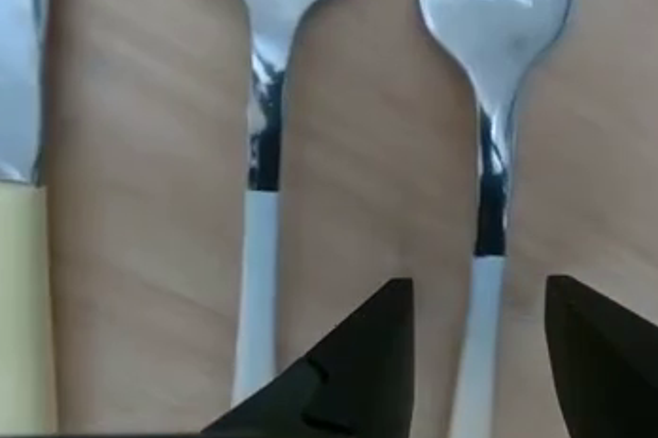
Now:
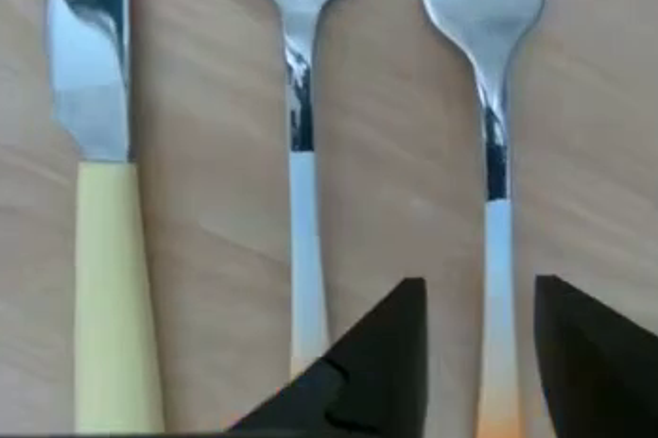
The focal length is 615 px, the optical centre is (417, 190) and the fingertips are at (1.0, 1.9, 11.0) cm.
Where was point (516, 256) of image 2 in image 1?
[501, 316]
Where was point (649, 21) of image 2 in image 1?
out of view
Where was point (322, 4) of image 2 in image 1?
[305, 8]
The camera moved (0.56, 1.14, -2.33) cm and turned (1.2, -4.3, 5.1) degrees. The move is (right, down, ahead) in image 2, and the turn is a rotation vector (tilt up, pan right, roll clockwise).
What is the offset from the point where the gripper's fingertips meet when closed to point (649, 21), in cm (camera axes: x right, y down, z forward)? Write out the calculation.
Same point in image 1: out of view, so can't triangulate
Estimated depth ~ 12.7 cm
Right of the camera = (x - centre x) * depth / focal length = (649 - 417) * 12.7 / 615 = 4.8 cm
Down from the camera = (y - centre y) * depth / focal length = (21 - 190) * 12.7 / 615 = -3.5 cm
From the fingertips = (right, down, depth) - fingertips = (4.8, -3.5, 12.7) - (1.0, 1.9, 11.0) = (3.8, -5.4, 1.7) cm
Would closing now pinch that exact spot? no
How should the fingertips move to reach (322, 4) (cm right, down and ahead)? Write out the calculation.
Same point in image 1: (305, 8)
Lens distortion: small
Without the rotation = (305, 8) rotated by (-1.2, 4.3, -5.1) degrees = (338, 32)
Shift in y = 32 - 4 = 28 px
Pixels from centre = 32 - 190 = -158 px
Depth = (focal length * move down - pixels from centre * move ahead) / shift = (615 * 1.14 - (-158) * (-2.33)) / 28 = (701.1 - 368.14) / 28 = 332.96 / 28 = 11.9 cm
Right of the camera = (x - centre x) * depth / focal length = (322 - 417) * 11.9 / 615 = -1.8 cm
Down from the camera = (y - centre y) * depth / focal length = (4 - 190) * 11.9 / 615 = -3.6 cm
From the fingertips = (right, down, depth) - fingertips = (-1.8, -3.6, 11.9) - (1.0, 1.9, 11.0) = (-2.8, -5.5, 0.9) cm
Would closing now pinch that exact spot? no
